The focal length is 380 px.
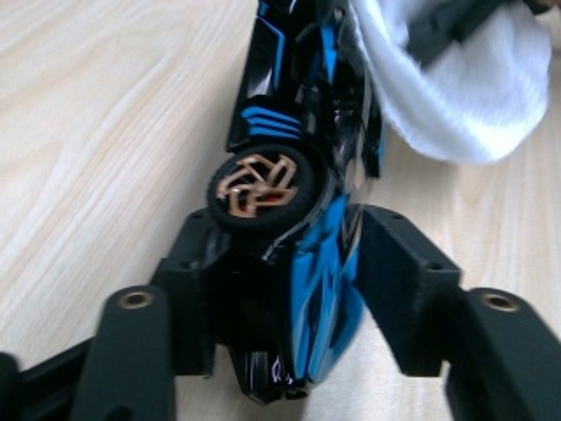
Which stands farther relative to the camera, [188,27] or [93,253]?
[188,27]

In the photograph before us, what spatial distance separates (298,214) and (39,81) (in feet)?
0.484

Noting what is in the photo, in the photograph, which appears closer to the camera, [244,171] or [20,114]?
[244,171]

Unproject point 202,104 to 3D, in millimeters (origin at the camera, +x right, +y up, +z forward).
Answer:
(-36, 49, 173)

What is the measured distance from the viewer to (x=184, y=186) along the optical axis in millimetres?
146

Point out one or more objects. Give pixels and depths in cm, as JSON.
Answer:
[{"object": "wipe", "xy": [456, 97], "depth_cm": 13.4}, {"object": "car", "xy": [309, 132], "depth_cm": 8.9}]

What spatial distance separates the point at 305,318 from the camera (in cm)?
8.0

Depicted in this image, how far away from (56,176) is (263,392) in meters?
0.108

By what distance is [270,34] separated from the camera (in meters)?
0.095

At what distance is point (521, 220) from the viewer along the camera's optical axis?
0.577 feet

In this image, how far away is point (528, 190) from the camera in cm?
18.9

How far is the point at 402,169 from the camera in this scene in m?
0.178

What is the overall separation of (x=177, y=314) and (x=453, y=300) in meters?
0.050

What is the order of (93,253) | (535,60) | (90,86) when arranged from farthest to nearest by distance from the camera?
(90,86)
(535,60)
(93,253)

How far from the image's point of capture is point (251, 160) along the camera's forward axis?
84mm

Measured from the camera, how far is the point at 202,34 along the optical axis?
0.202m

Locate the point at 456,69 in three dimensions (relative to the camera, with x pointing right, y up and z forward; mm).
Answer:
(61, 49, 135)

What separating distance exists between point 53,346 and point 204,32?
0.169 m
